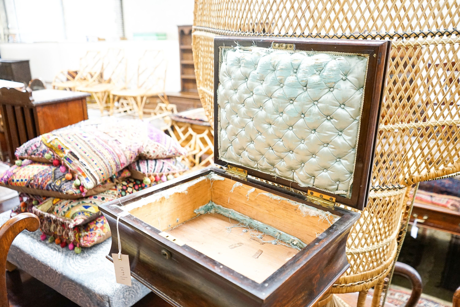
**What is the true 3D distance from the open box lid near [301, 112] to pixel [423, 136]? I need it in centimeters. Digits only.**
25.2

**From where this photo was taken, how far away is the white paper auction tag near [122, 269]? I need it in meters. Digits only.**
0.823

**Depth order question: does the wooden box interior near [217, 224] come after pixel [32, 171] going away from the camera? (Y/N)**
N

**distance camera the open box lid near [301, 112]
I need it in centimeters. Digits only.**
79.9

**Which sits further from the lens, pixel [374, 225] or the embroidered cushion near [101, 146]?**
embroidered cushion near [101, 146]

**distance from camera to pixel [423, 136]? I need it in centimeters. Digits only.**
86.4

